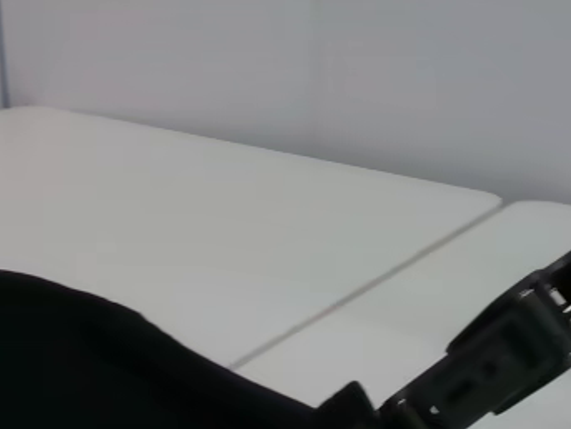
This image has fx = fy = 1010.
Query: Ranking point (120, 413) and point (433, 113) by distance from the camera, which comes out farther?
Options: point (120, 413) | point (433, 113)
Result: point (433, 113)
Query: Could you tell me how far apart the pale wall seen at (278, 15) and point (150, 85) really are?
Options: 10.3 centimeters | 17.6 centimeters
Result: 17.6 centimeters
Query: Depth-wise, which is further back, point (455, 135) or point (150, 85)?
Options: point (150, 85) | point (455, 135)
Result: point (150, 85)
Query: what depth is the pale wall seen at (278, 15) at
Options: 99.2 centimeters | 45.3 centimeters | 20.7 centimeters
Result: 99.2 centimeters
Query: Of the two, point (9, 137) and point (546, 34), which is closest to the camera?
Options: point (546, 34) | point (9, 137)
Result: point (546, 34)
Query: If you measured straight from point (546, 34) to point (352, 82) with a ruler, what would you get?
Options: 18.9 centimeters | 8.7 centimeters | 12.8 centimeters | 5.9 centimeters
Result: 18.9 centimeters
